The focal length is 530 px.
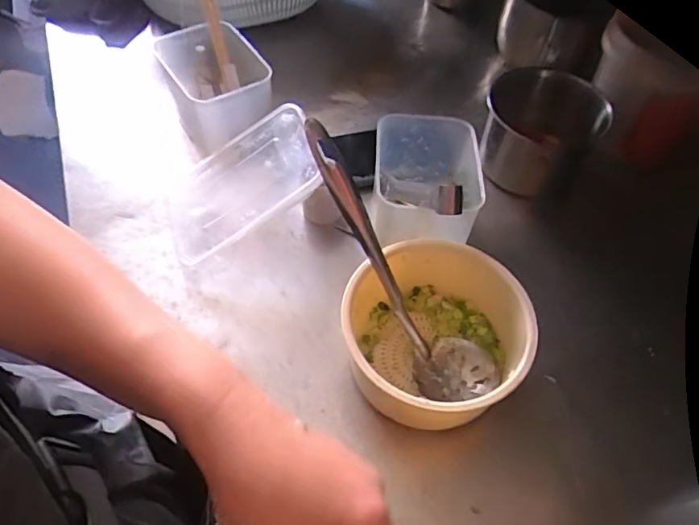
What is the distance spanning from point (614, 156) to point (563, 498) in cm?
37.9

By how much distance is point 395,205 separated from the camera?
1.442ft

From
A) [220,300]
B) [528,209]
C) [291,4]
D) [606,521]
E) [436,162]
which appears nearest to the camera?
[606,521]

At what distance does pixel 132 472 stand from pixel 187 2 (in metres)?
0.569

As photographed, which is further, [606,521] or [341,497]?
[606,521]

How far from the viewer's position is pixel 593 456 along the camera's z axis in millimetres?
416

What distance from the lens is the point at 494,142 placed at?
0.560m

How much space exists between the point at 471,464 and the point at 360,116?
40.1 centimetres

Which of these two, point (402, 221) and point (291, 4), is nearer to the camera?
point (402, 221)

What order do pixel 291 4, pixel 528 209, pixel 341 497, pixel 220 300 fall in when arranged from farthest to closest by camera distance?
pixel 291 4, pixel 528 209, pixel 220 300, pixel 341 497

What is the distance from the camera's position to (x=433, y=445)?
0.411 meters

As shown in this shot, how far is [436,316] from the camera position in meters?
0.472

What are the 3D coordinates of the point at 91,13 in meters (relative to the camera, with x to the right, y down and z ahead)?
(-0.338, -0.327, 0.696)

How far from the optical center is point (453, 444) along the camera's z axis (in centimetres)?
41.2

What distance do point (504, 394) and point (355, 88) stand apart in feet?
1.568

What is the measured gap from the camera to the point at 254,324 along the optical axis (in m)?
0.464

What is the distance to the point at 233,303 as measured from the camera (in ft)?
1.564

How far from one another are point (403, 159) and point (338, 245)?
11.2cm

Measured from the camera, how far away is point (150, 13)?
720 mm

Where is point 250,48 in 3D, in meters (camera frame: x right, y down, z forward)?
(-0.103, -0.222, 0.551)

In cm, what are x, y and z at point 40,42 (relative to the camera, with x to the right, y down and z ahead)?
(-86.5, -61.7, 148.5)

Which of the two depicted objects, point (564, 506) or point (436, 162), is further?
point (436, 162)

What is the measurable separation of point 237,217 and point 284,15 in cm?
37.8
